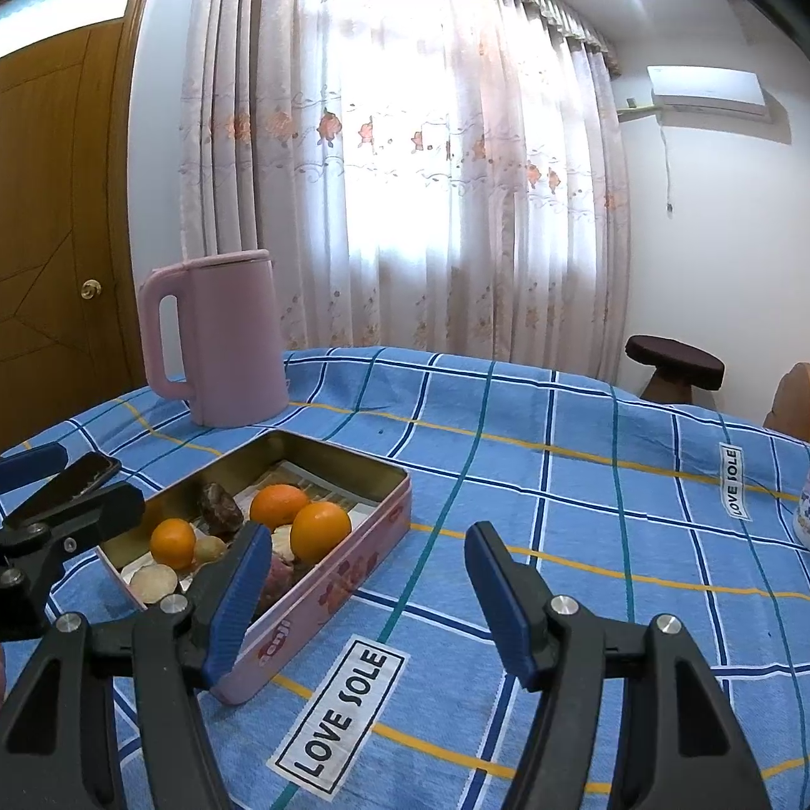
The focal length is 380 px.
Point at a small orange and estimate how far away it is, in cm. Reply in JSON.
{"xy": [321, 526], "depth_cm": 21.6}
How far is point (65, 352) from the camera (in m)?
0.82
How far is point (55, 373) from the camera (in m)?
0.81
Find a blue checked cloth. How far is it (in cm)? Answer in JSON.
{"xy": [599, 484], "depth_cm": 31.5}
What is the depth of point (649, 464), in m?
0.32
